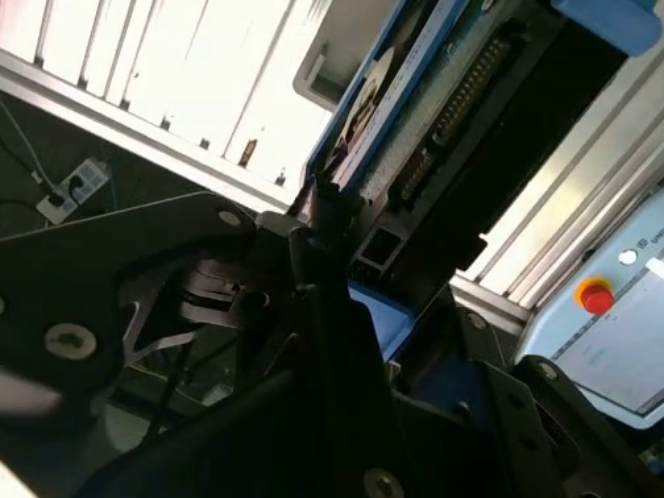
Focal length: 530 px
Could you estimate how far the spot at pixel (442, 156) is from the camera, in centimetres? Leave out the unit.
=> 11.2
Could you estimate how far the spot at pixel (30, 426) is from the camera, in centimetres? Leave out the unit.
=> 6.4
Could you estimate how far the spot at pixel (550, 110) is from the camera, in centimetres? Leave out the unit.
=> 10.2
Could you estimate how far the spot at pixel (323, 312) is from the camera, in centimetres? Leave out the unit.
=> 9.1
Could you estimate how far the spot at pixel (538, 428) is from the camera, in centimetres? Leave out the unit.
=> 9.0
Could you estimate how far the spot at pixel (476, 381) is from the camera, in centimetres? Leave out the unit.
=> 9.9
